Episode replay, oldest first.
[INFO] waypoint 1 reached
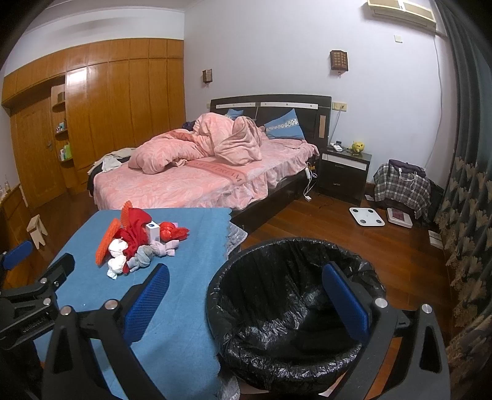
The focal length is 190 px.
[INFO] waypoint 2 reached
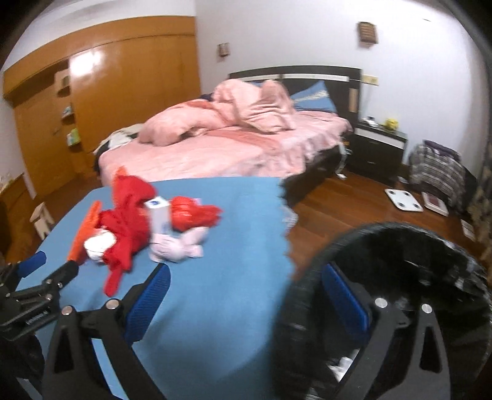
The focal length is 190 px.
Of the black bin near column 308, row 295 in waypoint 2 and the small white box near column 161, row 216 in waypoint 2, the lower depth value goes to the black bin.
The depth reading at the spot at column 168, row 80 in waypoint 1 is 9 feet.
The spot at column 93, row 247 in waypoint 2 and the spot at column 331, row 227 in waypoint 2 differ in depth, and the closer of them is the spot at column 93, row 247 in waypoint 2.
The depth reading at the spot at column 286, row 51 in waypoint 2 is 5 feet.
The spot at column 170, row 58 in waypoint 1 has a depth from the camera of 8 feet.
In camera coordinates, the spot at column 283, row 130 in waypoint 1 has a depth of 6 feet.
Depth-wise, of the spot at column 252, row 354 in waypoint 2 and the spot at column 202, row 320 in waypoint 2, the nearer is the spot at column 252, row 354 in waypoint 2.
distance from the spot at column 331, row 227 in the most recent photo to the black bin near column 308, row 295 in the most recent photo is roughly 3 feet
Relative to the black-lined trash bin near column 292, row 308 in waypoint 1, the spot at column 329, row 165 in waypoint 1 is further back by 4 feet.
